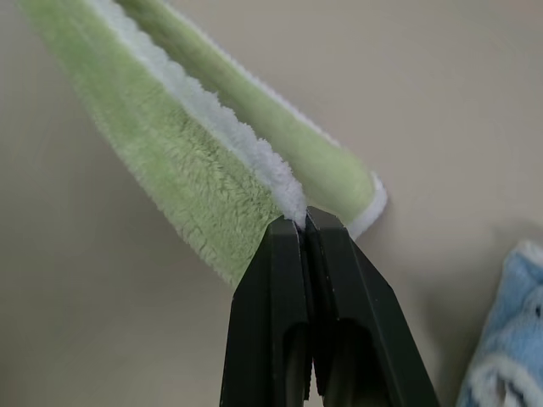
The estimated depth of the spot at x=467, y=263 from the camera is 21.9 centimeters.
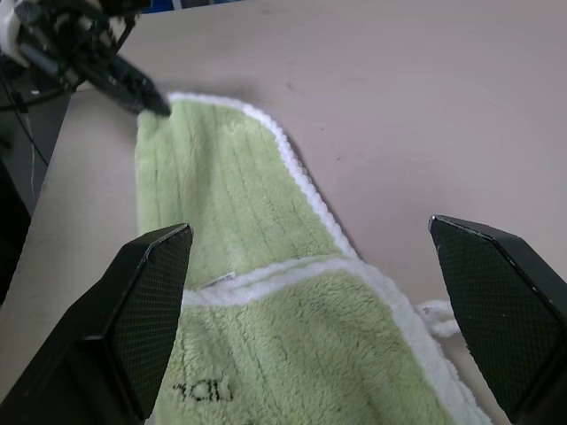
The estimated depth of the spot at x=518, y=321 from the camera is 6.6 centimeters.
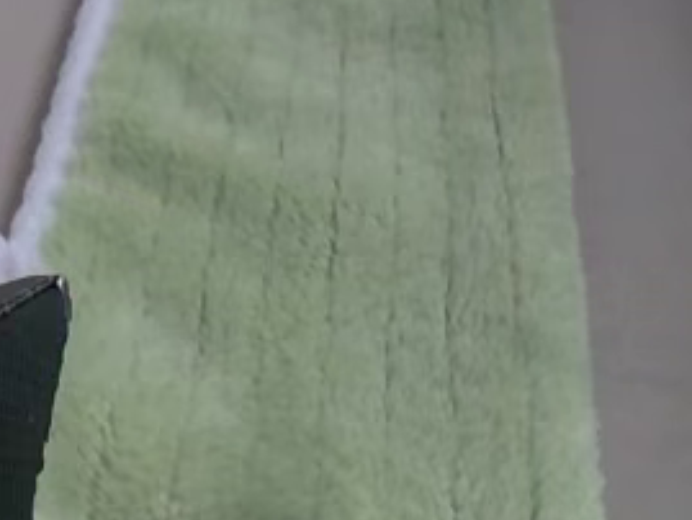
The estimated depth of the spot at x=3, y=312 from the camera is 8.8 centimeters.
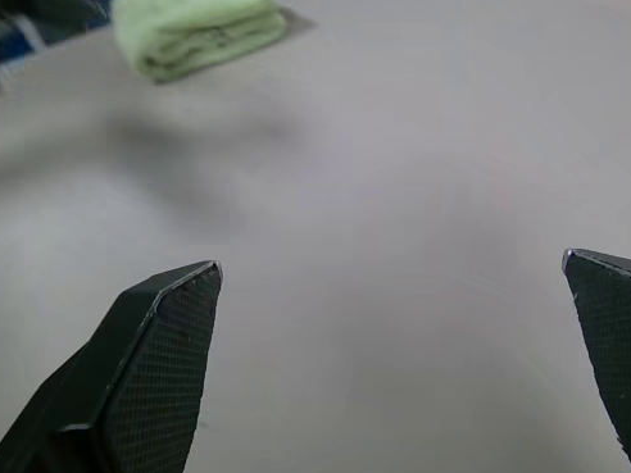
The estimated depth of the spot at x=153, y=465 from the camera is 7.0 centimeters.
